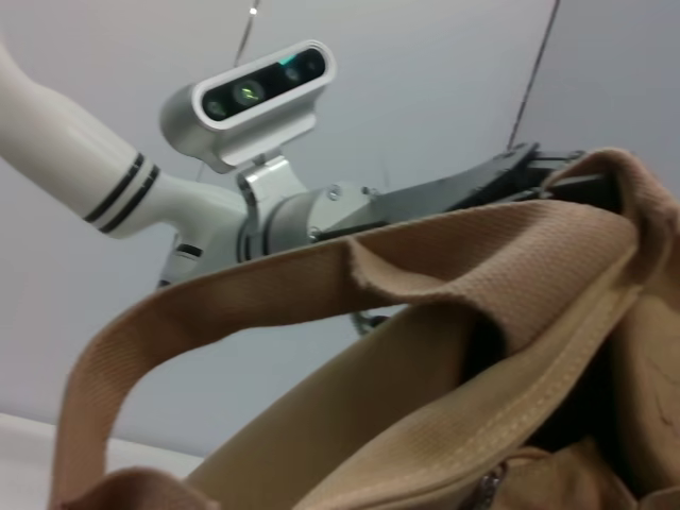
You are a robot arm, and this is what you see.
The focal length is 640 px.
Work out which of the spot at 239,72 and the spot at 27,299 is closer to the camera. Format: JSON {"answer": "spot at 239,72"}
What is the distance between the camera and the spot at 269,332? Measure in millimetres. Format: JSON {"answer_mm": 849}
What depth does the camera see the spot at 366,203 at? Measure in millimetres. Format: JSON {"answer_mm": 306}
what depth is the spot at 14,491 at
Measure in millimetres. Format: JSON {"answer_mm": 563}
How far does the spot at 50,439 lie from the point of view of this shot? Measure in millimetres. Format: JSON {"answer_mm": 707}
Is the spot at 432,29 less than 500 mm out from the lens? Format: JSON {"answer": false}
